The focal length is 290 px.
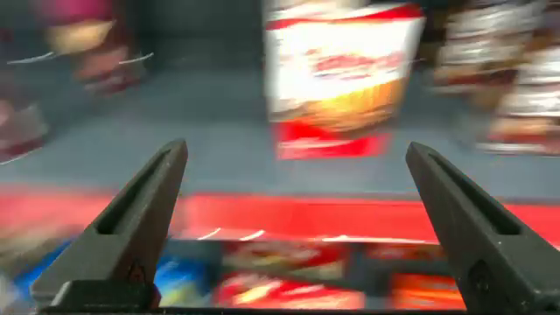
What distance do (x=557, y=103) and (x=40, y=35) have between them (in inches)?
27.84

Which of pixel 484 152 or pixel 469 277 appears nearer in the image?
pixel 469 277

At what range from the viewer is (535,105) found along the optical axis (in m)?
0.275

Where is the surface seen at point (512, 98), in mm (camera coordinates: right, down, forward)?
(228, -59, 277)

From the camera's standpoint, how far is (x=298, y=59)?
0.258 m

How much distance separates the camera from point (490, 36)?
0.368 meters

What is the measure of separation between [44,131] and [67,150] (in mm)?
63

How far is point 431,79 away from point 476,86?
60 millimetres

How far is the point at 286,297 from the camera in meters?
0.505

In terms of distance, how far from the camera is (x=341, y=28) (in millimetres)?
244

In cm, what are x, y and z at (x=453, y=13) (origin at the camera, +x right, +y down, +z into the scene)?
(24.5, -20.4, 39.8)

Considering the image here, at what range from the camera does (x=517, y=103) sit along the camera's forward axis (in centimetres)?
27.7

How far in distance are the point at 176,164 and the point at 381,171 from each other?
247mm

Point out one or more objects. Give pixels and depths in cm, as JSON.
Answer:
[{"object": "blurred wafer box", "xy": [337, 79], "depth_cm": 27.5}]

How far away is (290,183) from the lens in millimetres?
297

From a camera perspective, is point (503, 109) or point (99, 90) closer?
point (503, 109)

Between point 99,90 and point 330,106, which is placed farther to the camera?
point 99,90

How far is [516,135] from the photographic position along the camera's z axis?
0.297 metres
